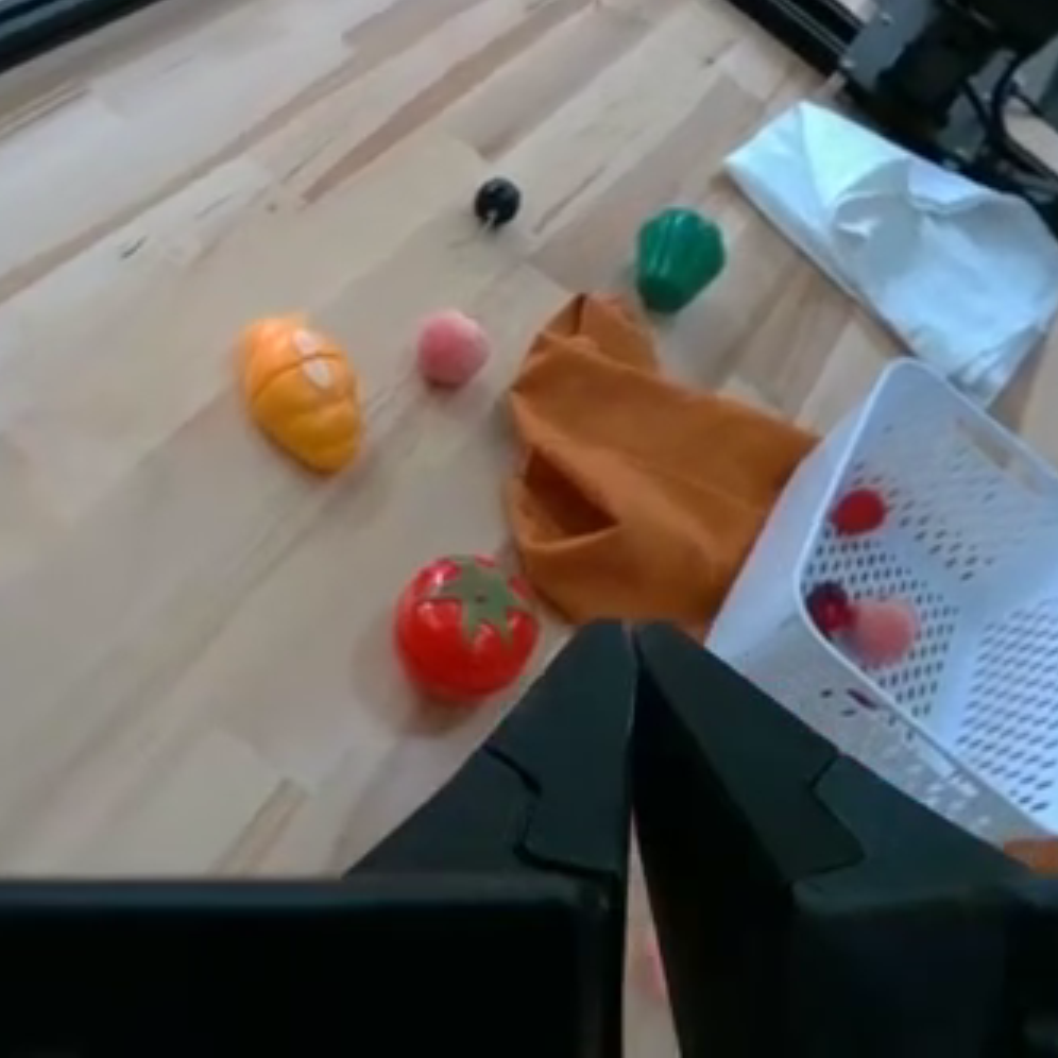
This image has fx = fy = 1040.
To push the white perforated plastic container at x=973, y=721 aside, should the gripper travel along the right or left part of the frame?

Right

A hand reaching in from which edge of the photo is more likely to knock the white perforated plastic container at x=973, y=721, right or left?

Right

